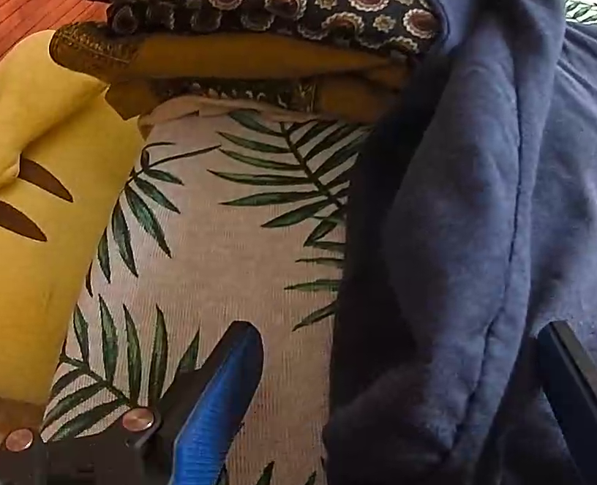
Operator: How far away from the viewer does the leaf-print bedspread located at (248, 237) sit? Answer in millimetres.
Robot: 163
Operator: How far away from the viewer does the spot at (254, 346) sit? Answer in millimetres.
Robot: 114
Operator: How much distance separates the camera from the spot at (527, 67)? Answer in millimetres.
Robot: 138
Operator: Is the spot at (85, 154) nearer the camera than the spot at (205, 159), or is it the reverse?
Robot: spot at (205, 159)
Operator: Let me know the depth of the spot at (218, 43). Answer in millimetres.
Robot: 173
Operator: Kindly provide the distance between the leaf-print bedspread located at (248, 237) and the spot at (475, 277). Answer in millimetres.
Robot: 88
